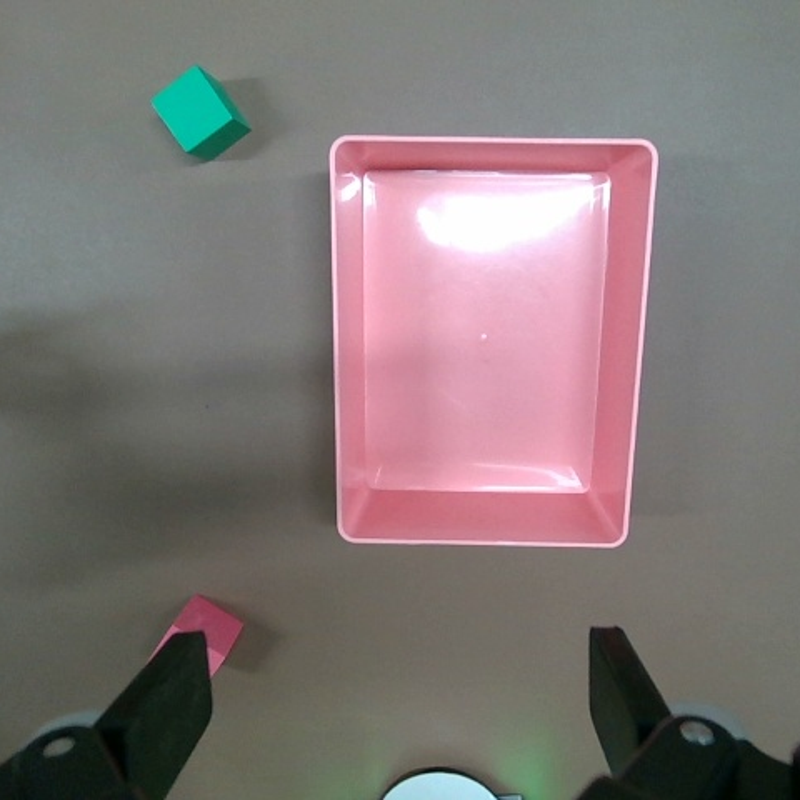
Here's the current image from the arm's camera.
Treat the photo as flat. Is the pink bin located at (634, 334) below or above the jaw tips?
Above

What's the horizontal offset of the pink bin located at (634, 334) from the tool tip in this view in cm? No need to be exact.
Right by 16 centimeters

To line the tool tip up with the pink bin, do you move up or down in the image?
Up

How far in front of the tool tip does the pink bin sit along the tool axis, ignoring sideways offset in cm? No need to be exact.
35 centimeters

